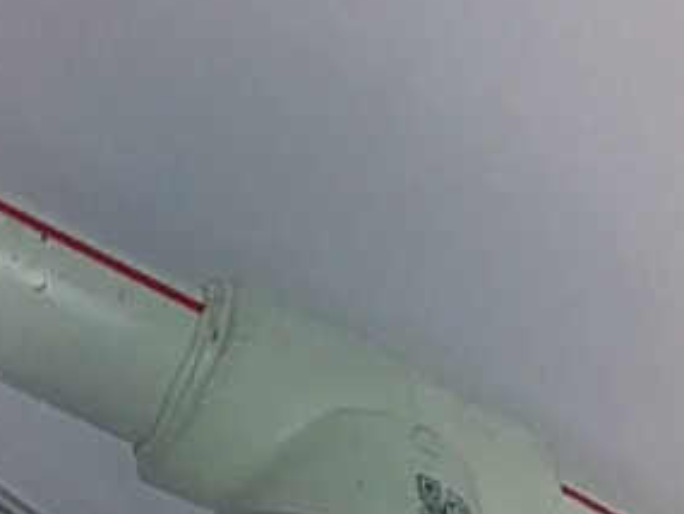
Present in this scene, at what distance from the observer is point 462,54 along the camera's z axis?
0.435 m

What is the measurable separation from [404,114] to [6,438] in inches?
14.21

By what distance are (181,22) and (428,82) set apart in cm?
14.3

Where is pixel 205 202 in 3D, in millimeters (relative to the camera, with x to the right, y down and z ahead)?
(-80, -32, 484)

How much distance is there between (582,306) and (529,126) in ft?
0.357

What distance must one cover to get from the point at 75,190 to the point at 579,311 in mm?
312

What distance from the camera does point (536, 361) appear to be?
481 mm

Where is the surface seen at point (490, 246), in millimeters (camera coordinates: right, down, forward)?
(84, -7, 465)

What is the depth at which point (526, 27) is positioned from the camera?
1.395ft

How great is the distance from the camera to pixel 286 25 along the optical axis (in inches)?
17.56

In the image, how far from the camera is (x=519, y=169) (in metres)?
0.449

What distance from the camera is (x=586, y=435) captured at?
0.489 meters

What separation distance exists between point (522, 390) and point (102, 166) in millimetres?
288

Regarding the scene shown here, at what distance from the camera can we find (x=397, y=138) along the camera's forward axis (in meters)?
0.455

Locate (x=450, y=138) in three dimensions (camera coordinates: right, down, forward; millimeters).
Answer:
(59, -66, 451)

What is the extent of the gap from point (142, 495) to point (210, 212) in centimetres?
21.1

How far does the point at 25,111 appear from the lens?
484 millimetres

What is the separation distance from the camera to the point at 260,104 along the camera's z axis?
462mm
